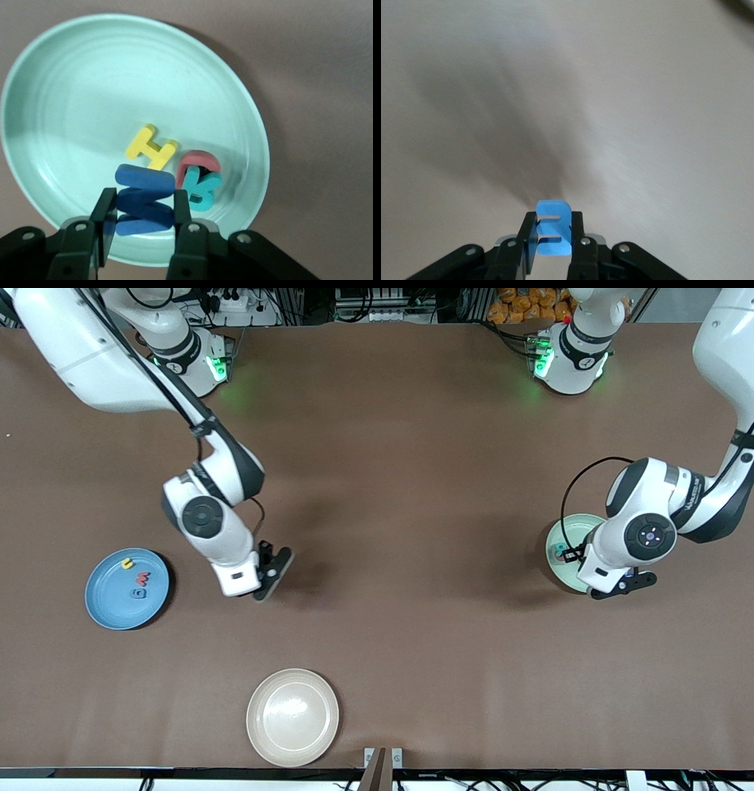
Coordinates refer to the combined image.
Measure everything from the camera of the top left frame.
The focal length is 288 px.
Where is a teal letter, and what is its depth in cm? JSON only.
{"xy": [202, 189], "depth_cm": 20.6}
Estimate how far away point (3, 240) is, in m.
0.105
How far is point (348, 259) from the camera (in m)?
0.219
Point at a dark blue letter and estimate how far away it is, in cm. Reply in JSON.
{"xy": [144, 197], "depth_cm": 14.9}
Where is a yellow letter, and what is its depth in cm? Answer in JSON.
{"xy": [151, 147], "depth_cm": 21.2}
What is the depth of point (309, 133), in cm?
19.4
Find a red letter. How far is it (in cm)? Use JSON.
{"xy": [196, 161], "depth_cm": 20.8}
